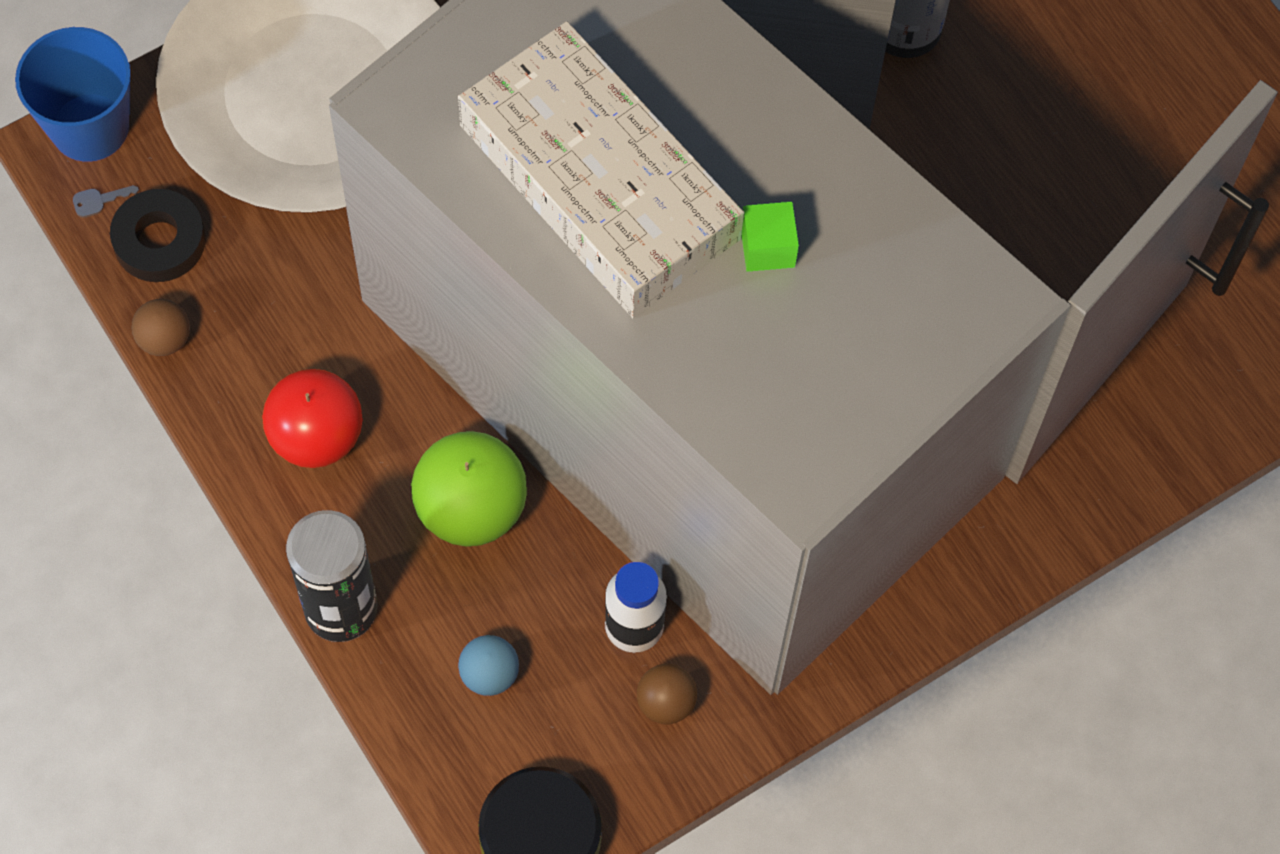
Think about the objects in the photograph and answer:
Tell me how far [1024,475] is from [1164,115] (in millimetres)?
332

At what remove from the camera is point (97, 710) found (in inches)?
106.72

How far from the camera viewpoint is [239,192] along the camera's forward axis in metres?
2.069

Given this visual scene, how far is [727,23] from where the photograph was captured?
1814 mm

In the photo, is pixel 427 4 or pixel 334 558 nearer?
pixel 334 558

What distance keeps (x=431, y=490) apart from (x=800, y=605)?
1.004 feet

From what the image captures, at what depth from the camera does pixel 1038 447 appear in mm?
1974

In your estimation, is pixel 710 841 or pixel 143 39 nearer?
pixel 710 841

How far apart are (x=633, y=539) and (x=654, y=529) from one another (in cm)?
6.0

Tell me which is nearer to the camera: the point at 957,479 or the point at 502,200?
the point at 502,200

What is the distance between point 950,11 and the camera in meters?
2.169

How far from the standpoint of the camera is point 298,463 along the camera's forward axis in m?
1.973

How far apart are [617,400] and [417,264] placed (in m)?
0.216

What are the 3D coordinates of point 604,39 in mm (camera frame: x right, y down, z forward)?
(-24, -258, 1807)

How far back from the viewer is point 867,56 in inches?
78.89

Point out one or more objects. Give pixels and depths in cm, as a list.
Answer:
- block [769,236]: 171.8 cm

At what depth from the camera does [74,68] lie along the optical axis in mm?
2091

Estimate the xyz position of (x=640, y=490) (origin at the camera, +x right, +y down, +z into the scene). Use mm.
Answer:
(0, 43, 1844)
